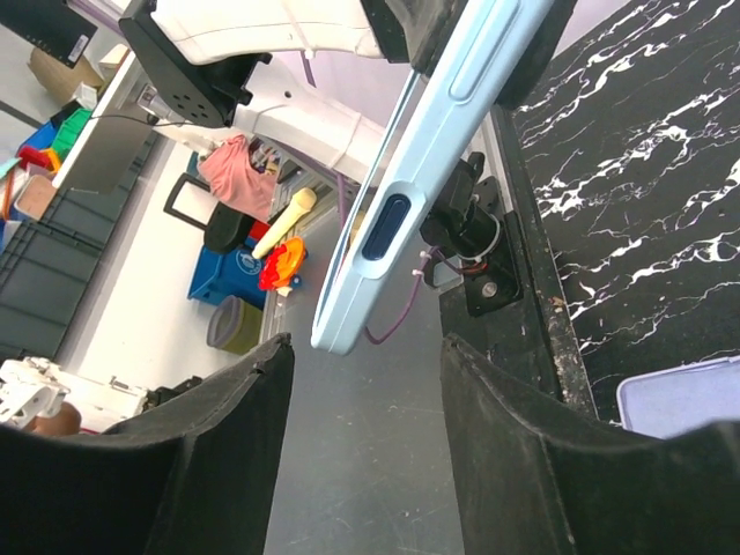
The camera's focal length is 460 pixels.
How far do I need to slide sideways to line up with the light blue case near (494, 31)? No need to be exact. Write numbers in words.
two centimetres to the right
